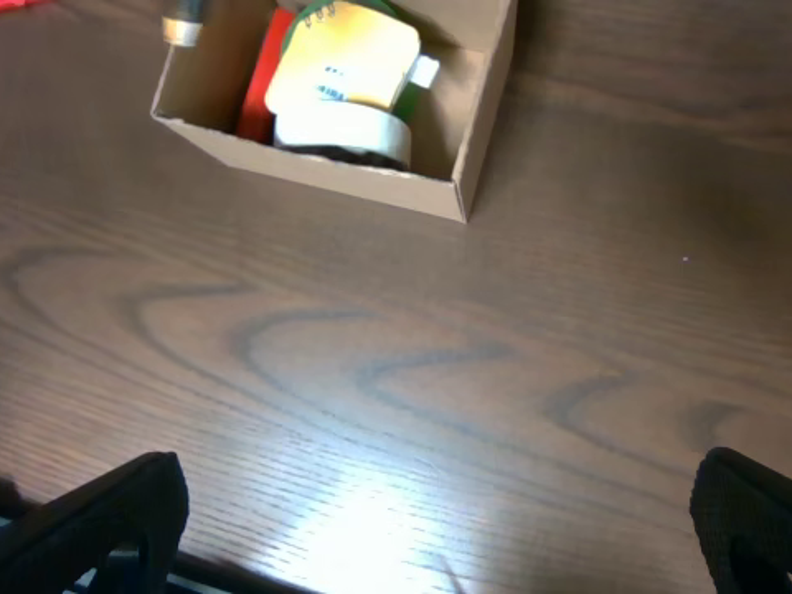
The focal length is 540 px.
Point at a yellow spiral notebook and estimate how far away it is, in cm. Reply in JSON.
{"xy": [353, 48], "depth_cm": 30.2}
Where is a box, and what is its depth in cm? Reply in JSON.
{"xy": [464, 27], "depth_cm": 37.9}
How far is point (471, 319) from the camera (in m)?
0.384
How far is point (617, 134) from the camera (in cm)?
38.6
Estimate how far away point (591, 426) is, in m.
0.367
